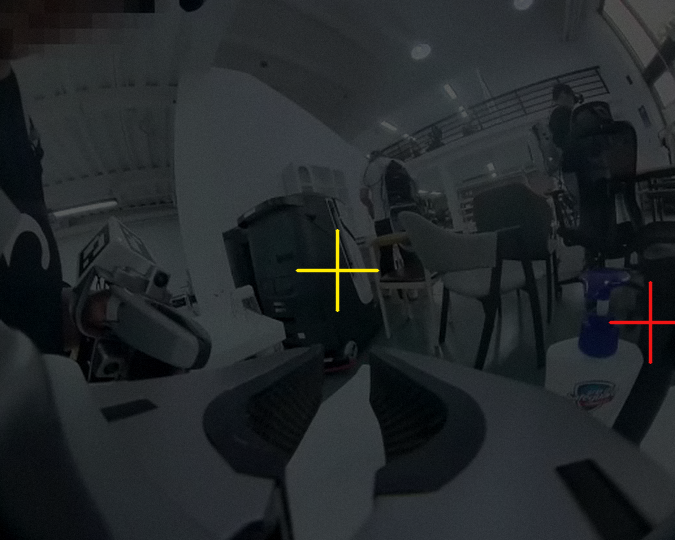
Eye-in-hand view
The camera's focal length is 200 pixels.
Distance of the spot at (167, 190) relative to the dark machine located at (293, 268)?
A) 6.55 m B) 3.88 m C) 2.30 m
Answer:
B
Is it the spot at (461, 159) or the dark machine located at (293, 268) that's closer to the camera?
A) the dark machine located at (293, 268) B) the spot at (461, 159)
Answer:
A
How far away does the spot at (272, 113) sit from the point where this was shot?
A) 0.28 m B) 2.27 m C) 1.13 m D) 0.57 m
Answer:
B
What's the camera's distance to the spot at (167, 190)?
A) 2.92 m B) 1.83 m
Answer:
A
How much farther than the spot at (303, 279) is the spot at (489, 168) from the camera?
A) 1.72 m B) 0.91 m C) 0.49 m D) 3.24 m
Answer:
D
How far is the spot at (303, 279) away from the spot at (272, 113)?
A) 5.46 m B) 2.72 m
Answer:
B
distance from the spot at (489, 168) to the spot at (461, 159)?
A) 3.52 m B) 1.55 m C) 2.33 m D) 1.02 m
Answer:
D
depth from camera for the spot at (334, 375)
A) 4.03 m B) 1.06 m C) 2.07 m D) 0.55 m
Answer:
B
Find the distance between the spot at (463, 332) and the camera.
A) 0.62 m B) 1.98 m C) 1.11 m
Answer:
C
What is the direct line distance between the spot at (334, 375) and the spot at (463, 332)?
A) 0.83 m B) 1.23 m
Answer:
A
